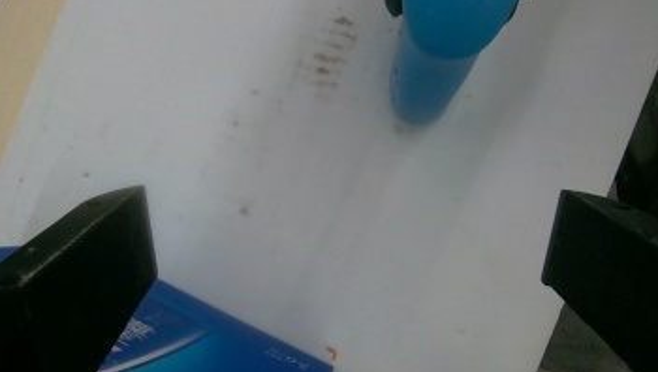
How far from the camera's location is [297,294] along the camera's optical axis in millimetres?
335

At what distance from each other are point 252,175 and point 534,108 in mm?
232

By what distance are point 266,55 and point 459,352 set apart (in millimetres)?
290

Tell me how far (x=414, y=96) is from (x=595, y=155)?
15.9cm

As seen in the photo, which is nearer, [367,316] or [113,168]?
[367,316]

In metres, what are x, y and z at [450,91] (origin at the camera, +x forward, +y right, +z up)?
(0.249, 0.072, 0.057)

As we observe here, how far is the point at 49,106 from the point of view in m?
0.374

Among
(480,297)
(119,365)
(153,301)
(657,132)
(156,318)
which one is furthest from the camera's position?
(657,132)

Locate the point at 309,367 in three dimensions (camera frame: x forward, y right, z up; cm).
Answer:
(30.6, -1.5, -13.7)

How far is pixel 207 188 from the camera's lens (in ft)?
1.148

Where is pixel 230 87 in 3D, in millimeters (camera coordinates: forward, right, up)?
(354, -87, 87)

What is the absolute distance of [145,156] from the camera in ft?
1.177

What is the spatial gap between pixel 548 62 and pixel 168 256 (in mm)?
350

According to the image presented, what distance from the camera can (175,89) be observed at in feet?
1.181

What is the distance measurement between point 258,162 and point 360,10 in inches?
6.07

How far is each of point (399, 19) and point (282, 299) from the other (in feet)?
0.824

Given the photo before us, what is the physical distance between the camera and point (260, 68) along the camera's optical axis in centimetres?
35.2

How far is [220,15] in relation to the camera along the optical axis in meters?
0.360

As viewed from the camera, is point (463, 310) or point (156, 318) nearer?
point (156, 318)

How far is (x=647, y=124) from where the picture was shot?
0.462m

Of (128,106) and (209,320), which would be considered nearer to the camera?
(209,320)

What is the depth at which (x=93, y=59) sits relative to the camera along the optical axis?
0.372 meters

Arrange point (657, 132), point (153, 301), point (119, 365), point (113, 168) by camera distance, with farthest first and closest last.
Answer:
point (657, 132), point (113, 168), point (153, 301), point (119, 365)
